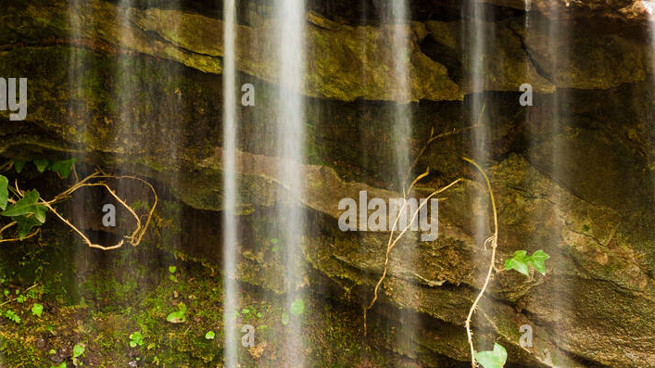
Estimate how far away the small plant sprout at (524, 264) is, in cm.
450.4
